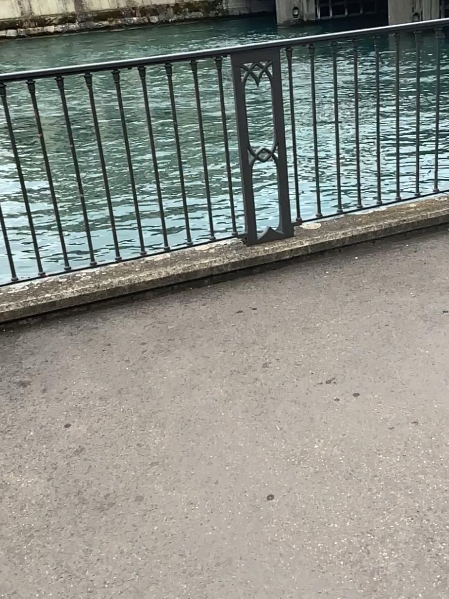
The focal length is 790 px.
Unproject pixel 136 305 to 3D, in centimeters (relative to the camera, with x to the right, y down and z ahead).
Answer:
(-42, 3, 387)

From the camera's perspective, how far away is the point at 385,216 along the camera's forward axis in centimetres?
452

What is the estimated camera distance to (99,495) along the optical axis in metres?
2.53

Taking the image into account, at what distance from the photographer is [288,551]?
2.19m

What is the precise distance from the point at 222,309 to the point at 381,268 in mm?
884

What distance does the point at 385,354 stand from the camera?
3.17 m

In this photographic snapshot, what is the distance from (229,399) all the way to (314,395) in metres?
0.32

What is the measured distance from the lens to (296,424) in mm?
2771

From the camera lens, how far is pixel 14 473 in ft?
8.83

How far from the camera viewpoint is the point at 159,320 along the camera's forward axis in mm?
3689

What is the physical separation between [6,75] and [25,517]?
2.00 meters

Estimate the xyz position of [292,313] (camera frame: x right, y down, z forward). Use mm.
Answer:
(312, 64, 3617)

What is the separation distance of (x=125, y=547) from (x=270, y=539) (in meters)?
0.41

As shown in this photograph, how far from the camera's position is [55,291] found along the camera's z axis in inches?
153

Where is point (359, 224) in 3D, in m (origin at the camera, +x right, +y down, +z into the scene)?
(0.77, -0.43, 4.49)

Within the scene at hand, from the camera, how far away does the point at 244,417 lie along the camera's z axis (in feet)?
9.35
